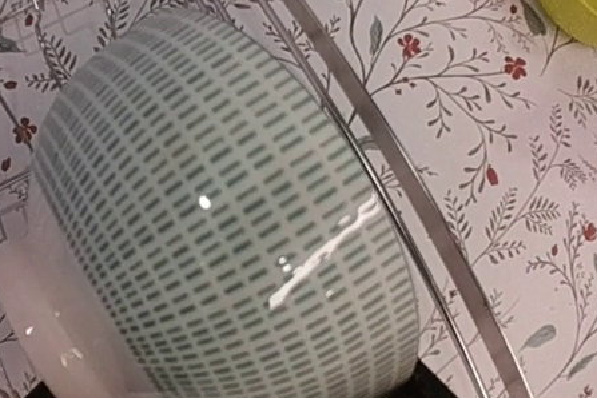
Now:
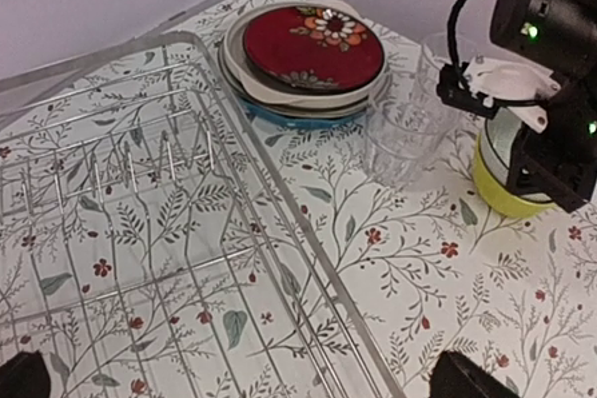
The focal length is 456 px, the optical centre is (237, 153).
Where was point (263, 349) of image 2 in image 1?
hidden
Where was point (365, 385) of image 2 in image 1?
[414, 273]
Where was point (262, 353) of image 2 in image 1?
hidden
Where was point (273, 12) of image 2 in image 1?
out of view
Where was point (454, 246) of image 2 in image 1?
[521, 63]
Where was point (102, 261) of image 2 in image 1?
[24, 120]
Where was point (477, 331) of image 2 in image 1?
[558, 189]
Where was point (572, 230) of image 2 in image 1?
out of view
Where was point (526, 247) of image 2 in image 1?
out of view
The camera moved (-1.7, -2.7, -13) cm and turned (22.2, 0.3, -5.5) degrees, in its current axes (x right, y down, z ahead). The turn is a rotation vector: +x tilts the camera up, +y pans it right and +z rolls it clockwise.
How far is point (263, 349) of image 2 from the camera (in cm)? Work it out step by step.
Same point in image 1: hidden, so can't triangulate
Estimated depth ≈ 33.2 cm
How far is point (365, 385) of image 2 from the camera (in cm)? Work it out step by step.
Same point in image 1: (414, 273)
Lens distortion: too large to triangulate
Estimated depth ≈ 31.0 cm
